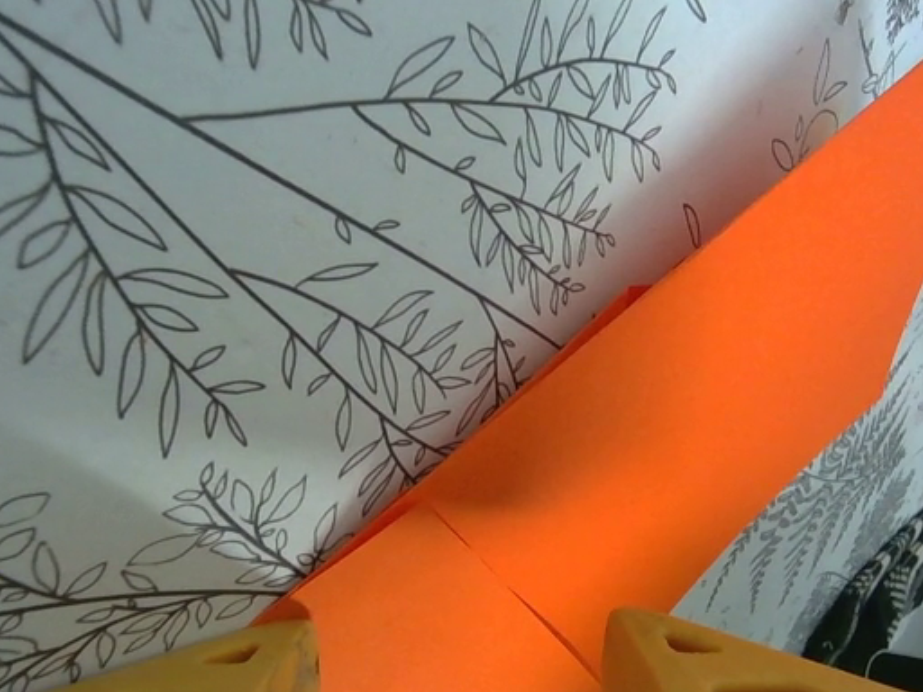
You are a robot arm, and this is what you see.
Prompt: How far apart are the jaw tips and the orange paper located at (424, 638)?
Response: About 1.3 cm from the orange paper located at (424, 638).

